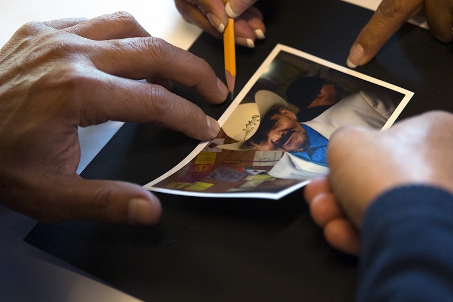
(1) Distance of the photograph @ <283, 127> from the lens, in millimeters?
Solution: 471 millimeters
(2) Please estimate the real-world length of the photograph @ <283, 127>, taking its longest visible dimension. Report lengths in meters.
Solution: 0.155 meters
